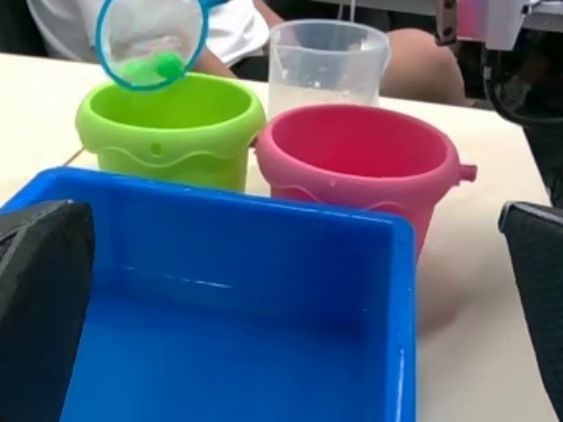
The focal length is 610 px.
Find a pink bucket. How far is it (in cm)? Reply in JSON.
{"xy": [341, 155], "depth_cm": 37.4}
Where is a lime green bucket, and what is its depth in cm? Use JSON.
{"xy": [188, 132], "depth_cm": 33.4}
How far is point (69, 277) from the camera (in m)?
0.085
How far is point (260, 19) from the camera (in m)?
0.996
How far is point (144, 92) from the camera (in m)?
0.397
